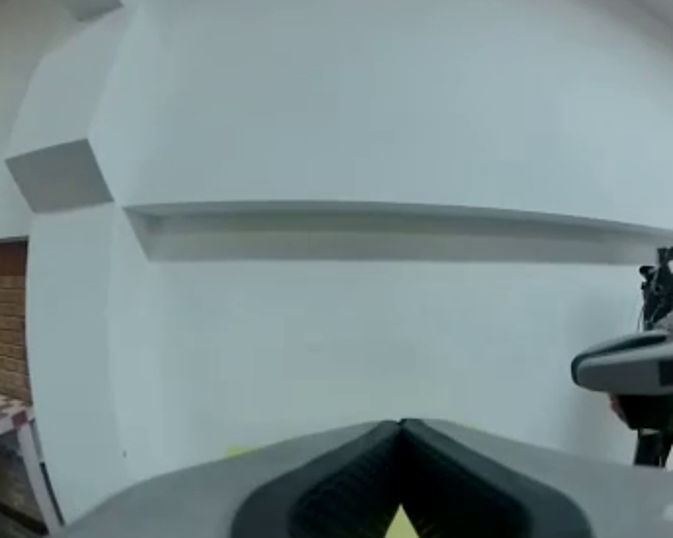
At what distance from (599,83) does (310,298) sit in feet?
5.11

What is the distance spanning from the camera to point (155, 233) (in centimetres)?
101.2

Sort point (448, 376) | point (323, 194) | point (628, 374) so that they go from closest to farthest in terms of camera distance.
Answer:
point (628, 374) → point (323, 194) → point (448, 376)

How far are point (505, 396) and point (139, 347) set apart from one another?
129.6cm

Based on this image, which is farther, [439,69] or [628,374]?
[439,69]

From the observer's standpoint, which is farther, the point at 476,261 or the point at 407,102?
the point at 476,261

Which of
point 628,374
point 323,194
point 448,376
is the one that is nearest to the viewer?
point 628,374

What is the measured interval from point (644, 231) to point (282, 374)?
1617 mm

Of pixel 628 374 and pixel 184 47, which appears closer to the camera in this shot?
pixel 628 374

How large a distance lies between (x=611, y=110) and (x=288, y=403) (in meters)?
1.78

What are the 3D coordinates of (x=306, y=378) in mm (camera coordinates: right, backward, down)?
(-108, -954, 359)

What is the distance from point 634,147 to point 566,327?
0.89 m

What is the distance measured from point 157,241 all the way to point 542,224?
1.43 metres

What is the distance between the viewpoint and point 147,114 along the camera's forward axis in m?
0.88

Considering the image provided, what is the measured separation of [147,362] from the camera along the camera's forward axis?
95.3cm

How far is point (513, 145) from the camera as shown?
33.42 inches

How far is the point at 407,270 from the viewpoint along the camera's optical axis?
0.97 meters

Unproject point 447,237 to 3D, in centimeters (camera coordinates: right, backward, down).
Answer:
(38.1, -97.7, -11.3)

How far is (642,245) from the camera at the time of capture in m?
0.94

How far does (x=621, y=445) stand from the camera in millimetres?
862

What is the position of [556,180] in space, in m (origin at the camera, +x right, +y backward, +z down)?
(0.753, -0.834, -0.325)

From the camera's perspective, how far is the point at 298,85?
34.63 inches

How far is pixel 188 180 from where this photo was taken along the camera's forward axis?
85.5 cm
